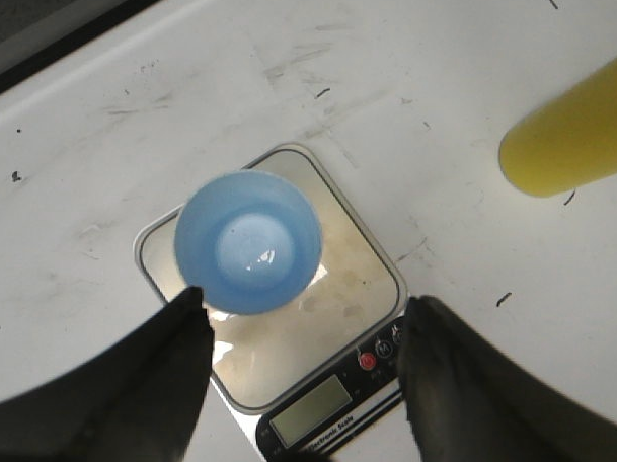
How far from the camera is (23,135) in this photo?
373 millimetres

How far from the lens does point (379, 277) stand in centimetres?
33.8

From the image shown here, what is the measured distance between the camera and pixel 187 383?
103mm

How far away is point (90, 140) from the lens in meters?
0.375

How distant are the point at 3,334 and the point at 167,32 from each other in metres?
0.252

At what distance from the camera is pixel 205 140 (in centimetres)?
38.0

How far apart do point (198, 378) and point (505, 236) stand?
12.94 inches

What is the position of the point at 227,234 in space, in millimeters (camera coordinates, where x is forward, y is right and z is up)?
(284, -46, -2)

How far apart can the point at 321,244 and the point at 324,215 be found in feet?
0.285

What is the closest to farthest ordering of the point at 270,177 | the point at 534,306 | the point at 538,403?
1. the point at 538,403
2. the point at 270,177
3. the point at 534,306

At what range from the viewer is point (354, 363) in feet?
1.126

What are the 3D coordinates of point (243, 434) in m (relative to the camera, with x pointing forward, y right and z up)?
(0.353, -0.045, -0.141)

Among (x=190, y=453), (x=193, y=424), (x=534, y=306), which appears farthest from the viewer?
(x=534, y=306)

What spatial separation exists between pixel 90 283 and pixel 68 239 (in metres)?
0.036

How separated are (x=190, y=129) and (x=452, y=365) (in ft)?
1.076

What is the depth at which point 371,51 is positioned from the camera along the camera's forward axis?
401 mm

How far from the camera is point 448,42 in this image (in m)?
0.406

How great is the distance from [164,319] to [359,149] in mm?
307

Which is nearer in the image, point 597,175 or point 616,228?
point 597,175

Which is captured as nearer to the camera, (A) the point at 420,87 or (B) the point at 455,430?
(B) the point at 455,430

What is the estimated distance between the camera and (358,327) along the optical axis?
13.12 inches

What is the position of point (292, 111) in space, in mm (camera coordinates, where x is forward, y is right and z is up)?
(388, -13, 94)

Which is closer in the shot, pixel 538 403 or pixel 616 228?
pixel 538 403
